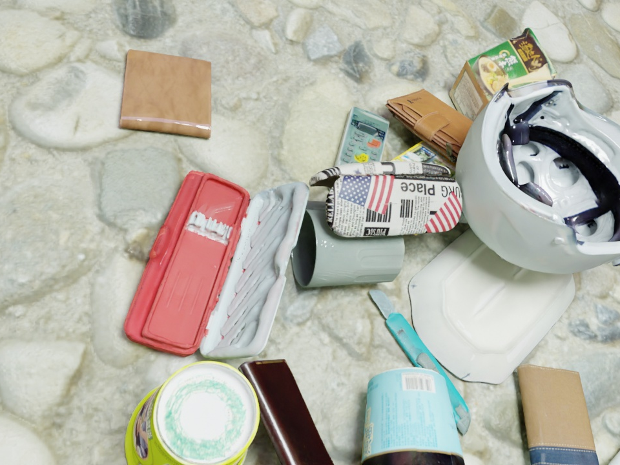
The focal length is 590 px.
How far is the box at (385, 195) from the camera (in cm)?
62.8
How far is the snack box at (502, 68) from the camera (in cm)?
83.5
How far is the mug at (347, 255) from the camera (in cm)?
66.0
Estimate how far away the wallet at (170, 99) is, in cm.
69.9
